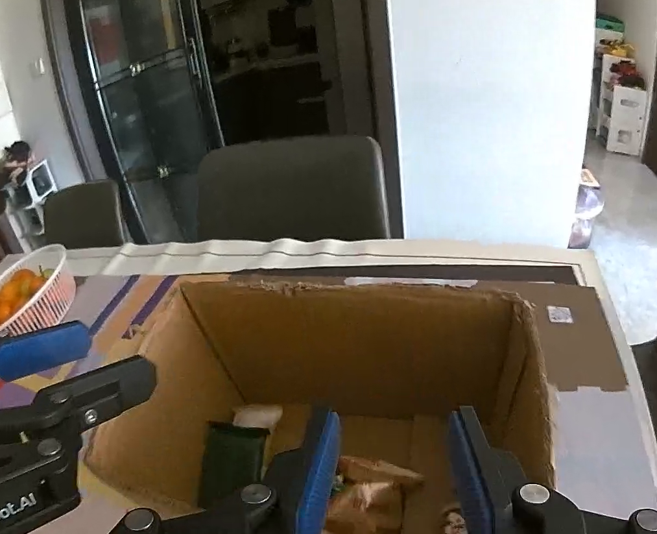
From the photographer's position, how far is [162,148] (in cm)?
168.7

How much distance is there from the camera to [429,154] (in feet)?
4.020

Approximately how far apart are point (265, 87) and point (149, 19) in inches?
77.65

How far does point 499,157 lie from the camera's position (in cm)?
115.5

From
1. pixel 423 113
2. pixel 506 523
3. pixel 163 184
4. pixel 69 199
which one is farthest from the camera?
pixel 163 184

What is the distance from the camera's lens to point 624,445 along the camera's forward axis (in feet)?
0.802

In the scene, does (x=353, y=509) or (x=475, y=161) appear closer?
(x=353, y=509)

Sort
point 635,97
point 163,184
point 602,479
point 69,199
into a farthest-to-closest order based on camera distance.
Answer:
point 635,97 → point 163,184 → point 69,199 → point 602,479

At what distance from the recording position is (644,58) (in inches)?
84.60

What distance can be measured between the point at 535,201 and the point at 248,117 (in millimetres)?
2821

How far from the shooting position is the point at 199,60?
4.418 ft

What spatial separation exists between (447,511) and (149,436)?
8.38 inches

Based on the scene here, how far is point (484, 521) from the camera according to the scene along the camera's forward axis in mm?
64

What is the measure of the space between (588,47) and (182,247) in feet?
3.825

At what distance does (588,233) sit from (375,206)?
4.707 feet

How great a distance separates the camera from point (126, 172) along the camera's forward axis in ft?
5.983

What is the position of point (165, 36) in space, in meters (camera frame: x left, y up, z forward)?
(0.695, 0.940, 1.335)

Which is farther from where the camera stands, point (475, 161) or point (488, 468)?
point (475, 161)

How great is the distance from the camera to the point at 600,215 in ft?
6.127

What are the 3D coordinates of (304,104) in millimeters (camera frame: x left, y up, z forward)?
(238, 1373, 3188)

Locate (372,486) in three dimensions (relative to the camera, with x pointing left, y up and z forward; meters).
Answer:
(-0.027, -0.153, 0.249)

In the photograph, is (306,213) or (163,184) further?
(163,184)

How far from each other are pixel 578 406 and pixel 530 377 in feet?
0.584
